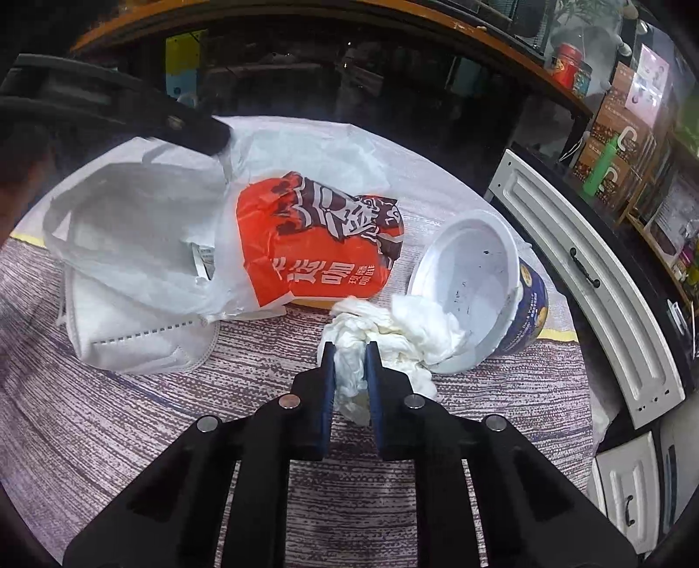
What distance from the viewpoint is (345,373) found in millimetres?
117

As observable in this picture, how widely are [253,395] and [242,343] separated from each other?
1.21 inches

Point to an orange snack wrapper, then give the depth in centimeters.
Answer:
(315, 244), 13.0 centimeters

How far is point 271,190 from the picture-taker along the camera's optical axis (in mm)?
132

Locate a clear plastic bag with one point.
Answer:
(144,231)

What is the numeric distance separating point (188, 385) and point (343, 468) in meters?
0.090

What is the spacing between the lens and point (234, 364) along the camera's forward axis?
0.129 m

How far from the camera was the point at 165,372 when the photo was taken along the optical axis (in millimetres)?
117

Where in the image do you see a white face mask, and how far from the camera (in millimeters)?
(127, 336), 90 millimeters

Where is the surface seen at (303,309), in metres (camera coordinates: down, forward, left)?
(0.016, 0.162, 0.028)

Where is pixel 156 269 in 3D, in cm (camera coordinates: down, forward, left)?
(-0.6, 9.4, 8.3)

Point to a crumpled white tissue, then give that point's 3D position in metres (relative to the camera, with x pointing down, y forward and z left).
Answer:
[371, 331], at (0.024, 0.132, -0.011)

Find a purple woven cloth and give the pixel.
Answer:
(130, 437)

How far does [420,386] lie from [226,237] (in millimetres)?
117

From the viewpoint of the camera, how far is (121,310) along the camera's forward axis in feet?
0.285

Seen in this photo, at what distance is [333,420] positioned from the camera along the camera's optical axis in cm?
12.4

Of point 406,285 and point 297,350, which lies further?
point 406,285

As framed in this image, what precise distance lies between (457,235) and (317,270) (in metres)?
0.088

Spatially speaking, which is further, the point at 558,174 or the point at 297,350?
the point at 558,174

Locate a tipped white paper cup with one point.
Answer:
[472,288]

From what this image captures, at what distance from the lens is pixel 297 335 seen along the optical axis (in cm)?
15.0

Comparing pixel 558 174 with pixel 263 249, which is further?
pixel 558 174

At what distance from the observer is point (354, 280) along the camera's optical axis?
0.475ft
